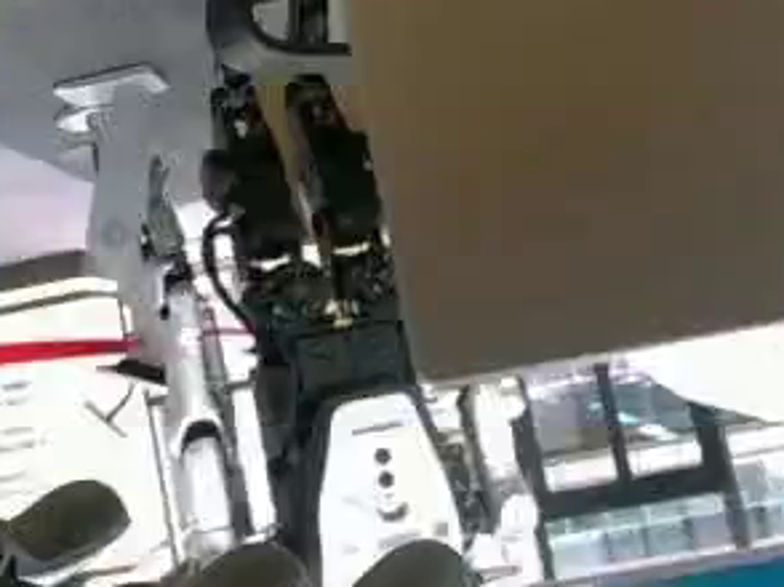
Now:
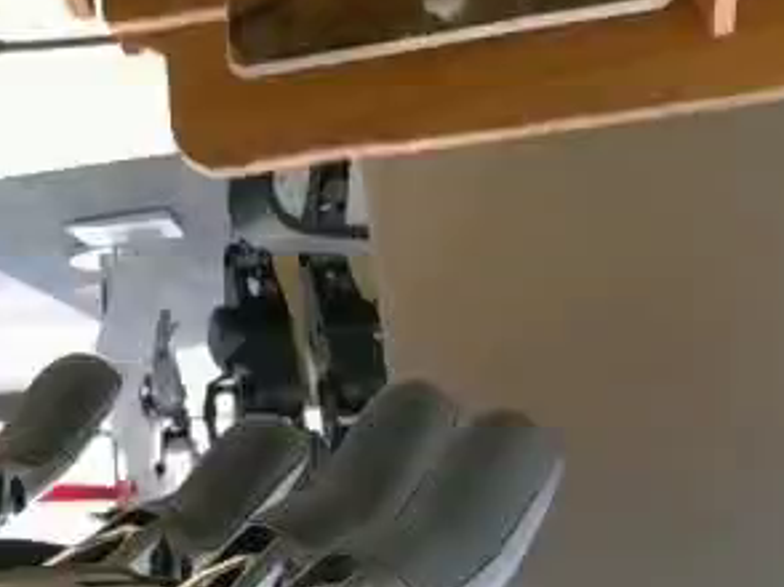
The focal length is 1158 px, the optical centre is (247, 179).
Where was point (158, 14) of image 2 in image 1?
out of view
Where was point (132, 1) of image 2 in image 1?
out of view
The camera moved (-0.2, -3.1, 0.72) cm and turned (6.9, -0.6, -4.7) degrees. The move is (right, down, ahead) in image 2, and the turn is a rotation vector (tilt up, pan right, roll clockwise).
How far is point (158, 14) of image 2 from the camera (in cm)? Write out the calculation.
Match in image 1: out of view, so can't triangulate
Depth by eye ≈ 18.9 cm
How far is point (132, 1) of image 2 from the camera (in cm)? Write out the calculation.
Match in image 1: out of view, so can't triangulate
Depth by eye ≈ 19.1 cm
